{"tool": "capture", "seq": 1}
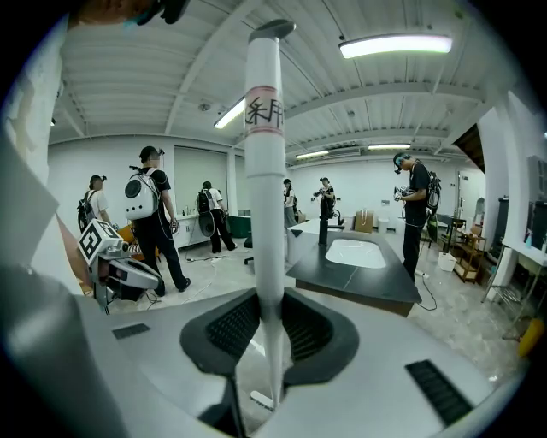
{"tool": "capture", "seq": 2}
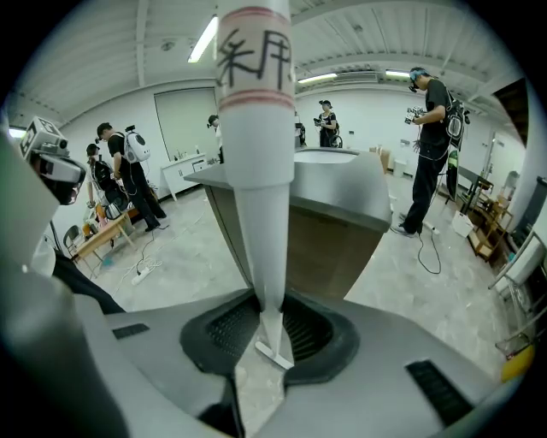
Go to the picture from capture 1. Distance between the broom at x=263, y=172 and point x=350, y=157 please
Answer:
5.05 m
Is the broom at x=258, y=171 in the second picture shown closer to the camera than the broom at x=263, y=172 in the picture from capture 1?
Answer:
yes
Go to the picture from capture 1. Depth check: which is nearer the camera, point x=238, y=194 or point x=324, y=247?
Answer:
point x=324, y=247
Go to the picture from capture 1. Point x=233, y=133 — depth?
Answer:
2.90 m
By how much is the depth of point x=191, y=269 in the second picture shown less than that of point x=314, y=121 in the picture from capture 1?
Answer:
1.46 m
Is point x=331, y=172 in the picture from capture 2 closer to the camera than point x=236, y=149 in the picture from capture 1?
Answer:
yes
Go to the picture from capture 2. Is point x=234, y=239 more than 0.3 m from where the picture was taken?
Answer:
yes
